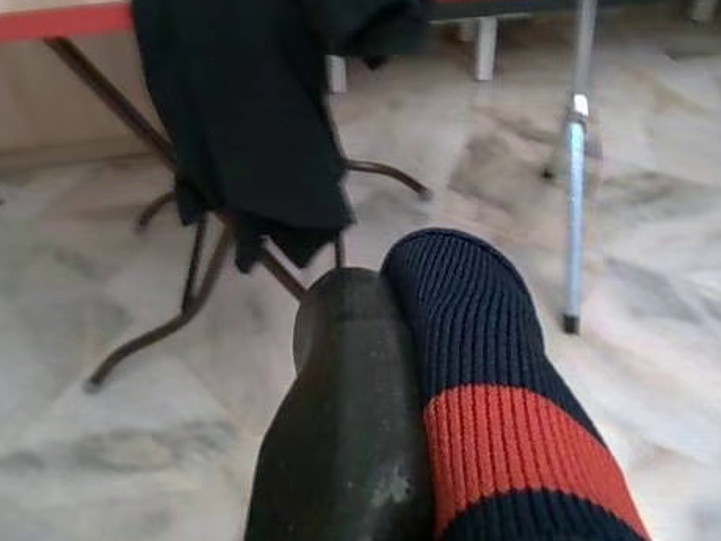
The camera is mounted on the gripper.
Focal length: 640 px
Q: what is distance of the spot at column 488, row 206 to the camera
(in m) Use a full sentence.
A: In this image, the depth of the spot at column 488, row 206 is roughly 1.334m.
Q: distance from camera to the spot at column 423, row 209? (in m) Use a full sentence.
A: Along the camera's viewing axis, the spot at column 423, row 209 is 1.338m out.
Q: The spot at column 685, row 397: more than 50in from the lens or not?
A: no
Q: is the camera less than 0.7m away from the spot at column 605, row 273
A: no
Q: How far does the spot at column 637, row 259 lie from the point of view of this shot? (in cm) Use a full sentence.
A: The spot at column 637, row 259 sits 119.8cm from the camera.
